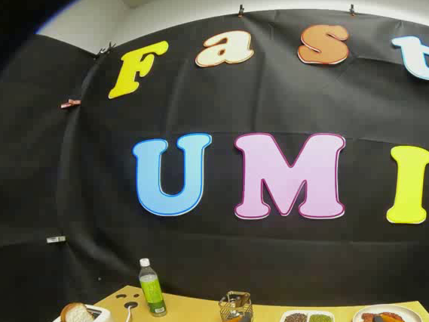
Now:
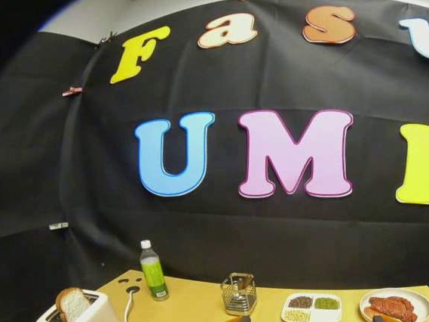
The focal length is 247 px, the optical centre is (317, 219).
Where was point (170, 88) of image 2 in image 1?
[168, 107]
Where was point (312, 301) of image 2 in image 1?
[307, 318]
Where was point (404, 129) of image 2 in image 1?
[395, 151]
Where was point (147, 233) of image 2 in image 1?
[145, 252]
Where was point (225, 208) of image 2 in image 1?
[221, 229]
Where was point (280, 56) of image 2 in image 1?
[276, 76]
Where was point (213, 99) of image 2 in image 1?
[210, 120]
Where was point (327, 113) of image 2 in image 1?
[321, 136]
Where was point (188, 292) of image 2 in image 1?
[186, 308]
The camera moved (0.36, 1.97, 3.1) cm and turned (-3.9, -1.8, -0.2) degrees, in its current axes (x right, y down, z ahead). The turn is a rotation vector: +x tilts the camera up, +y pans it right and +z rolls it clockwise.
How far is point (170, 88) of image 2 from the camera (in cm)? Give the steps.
In image 1: (168, 107)
Lens distortion: too large to triangulate
Depth ≈ 66.1 cm
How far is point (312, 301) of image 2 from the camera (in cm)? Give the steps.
In image 1: (307, 318)
Lens distortion: too large to triangulate
Depth ≈ 63.7 cm
